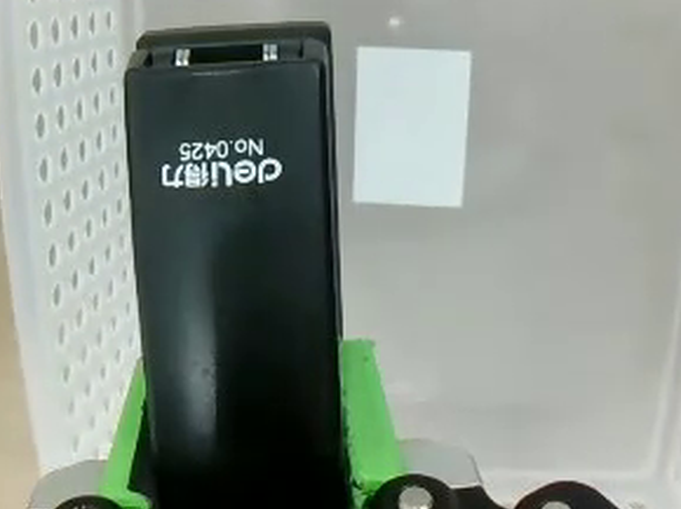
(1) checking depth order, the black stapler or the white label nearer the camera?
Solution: The black stapler
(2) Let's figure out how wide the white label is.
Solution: About 3.5 centimeters
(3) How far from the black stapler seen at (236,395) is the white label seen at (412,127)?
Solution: About 16.3 centimeters
